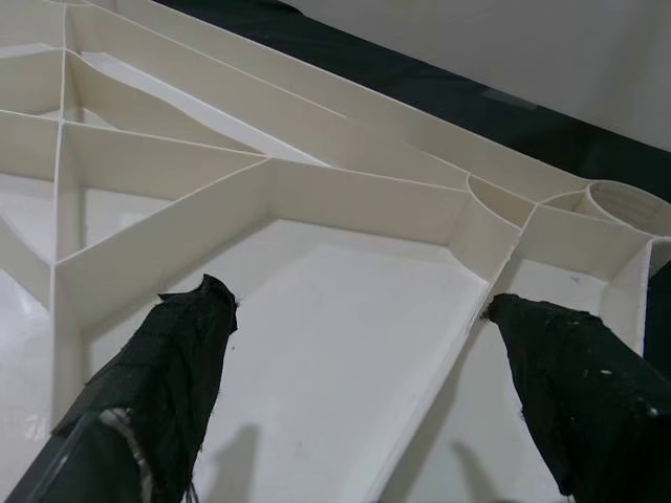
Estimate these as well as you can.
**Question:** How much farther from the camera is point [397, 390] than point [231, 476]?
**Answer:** 3.6 cm

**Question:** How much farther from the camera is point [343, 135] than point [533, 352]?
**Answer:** 22.9 cm

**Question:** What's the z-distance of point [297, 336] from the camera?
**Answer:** 19.8 cm

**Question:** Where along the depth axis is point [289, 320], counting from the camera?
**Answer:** 20.4 cm

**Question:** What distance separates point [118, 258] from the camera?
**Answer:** 18.1 cm

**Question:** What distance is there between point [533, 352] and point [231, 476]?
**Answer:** 11.1 cm

